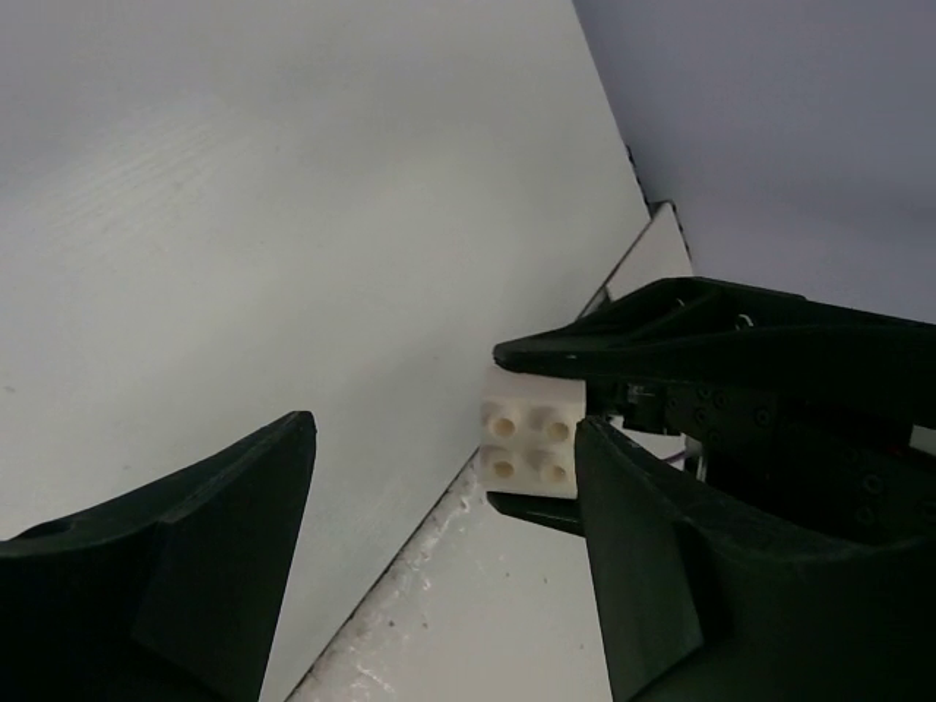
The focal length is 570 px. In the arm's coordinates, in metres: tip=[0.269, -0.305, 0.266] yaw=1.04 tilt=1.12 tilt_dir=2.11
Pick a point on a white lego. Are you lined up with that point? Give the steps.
White lego: at (531, 413)
Going straight down, the gripper lands at: (154, 398)
Offset right in the image ~ 0.034 m
Offset up in the image ~ 0.001 m
Image right, in the arm's axes = (cos(yaw), sin(yaw)) = (cos(1.04), sin(1.04)) = (0.506, 0.862)
Image up, in the arm's axes = (-sin(yaw), cos(yaw)) = (-0.862, 0.506)
Move = offset right * image right + offset up * image up = 0.034 * (0.506, 0.862) + 0.001 * (-0.862, 0.506) = (0.016, 0.030) m
New position = tip + move = (0.269, -0.305) + (0.016, 0.030) = (0.285, -0.275) m
Length of the move = sqrt(0.016**2 + 0.030**2) = 0.034 m
Lined up (within 0.02 m)? 0.034 >= 0.02, so no
